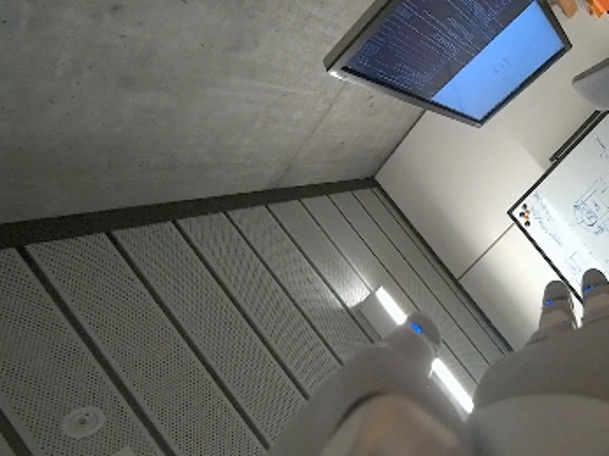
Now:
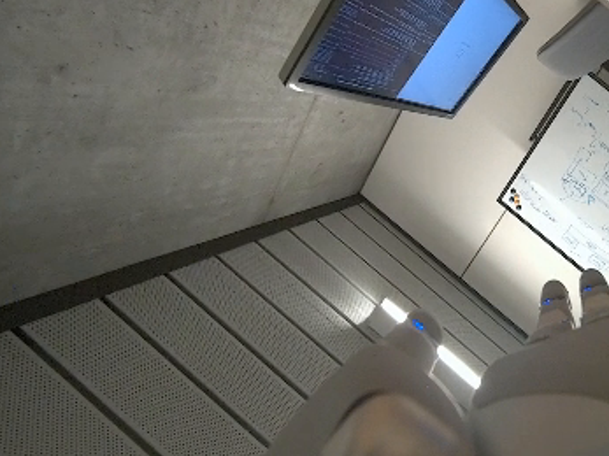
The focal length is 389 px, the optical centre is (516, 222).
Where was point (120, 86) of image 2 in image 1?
[166, 35]
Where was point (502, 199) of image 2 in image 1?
[513, 212]
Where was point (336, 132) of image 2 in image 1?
[362, 114]
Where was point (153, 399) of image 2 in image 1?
[139, 343]
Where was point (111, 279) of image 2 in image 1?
[119, 216]
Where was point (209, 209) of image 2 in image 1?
[227, 166]
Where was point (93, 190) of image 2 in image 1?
[121, 128]
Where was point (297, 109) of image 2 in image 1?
[330, 86]
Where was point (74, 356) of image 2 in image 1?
[71, 286]
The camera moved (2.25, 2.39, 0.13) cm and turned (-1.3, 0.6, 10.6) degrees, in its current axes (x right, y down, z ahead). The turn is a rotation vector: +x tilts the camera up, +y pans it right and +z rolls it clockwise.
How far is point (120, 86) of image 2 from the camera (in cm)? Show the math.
Match in image 1: (166, 35)
Lens distortion: small, but non-square pixels can throw off triangulation
Estimated depth ≈ 101.4 cm
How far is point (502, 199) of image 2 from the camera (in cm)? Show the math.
Match in image 1: (513, 212)
Lens distortion: small
With the camera's turn undone = (513, 212) rotated by (1.3, -0.6, -10.6) degrees = (506, 204)
Shift in y = 204 - 199 = 5 px, too small to triangulate
Estimated depth ≈ 216.1 cm
